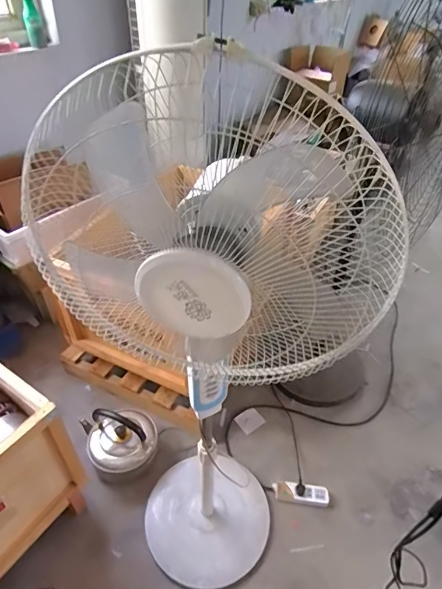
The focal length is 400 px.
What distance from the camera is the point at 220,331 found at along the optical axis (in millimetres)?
448

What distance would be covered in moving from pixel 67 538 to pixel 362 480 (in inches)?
40.94

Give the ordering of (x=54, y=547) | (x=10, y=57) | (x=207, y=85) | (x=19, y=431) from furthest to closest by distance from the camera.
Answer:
(x=10, y=57) → (x=54, y=547) → (x=19, y=431) → (x=207, y=85)

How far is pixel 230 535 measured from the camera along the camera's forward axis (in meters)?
1.24

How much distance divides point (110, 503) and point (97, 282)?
1057 mm

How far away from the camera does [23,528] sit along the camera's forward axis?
1.11m

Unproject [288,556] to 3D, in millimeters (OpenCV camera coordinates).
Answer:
(212, 825, 1239)

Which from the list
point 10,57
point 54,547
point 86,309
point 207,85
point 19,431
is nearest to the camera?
point 207,85

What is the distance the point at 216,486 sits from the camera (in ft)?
4.35

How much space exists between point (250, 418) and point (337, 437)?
1.175ft

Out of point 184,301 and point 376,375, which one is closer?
point 184,301

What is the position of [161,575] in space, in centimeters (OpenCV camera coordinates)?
(-17.8, 84.8, 118.6)

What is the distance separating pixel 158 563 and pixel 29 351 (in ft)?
3.73

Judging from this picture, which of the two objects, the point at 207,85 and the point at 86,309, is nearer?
the point at 207,85

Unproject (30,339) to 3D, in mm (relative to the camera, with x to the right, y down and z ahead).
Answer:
(-908, 215, 1896)

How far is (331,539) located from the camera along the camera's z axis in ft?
4.24

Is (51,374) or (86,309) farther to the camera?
(51,374)

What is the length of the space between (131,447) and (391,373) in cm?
121.2

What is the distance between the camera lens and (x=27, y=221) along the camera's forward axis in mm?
467

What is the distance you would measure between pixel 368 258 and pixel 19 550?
123.3cm

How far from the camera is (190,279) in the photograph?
407mm

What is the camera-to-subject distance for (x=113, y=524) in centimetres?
129.2

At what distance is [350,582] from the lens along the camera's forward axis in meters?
1.20
